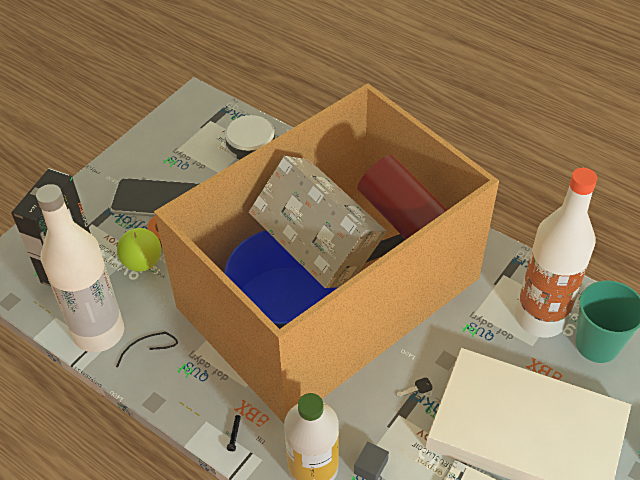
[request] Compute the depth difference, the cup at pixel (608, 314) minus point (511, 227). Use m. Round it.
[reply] Approximately -1.2 m.
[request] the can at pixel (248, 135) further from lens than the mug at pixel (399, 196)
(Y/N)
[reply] Y.
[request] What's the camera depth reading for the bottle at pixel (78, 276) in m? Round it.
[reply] Somewhere near 1.2 m.
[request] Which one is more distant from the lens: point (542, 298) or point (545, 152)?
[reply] It's point (545, 152).
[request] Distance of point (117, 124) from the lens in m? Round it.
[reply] I'd estimate 2.8 m.
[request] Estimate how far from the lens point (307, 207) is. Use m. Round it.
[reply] It's roughly 1.2 m from the lens.
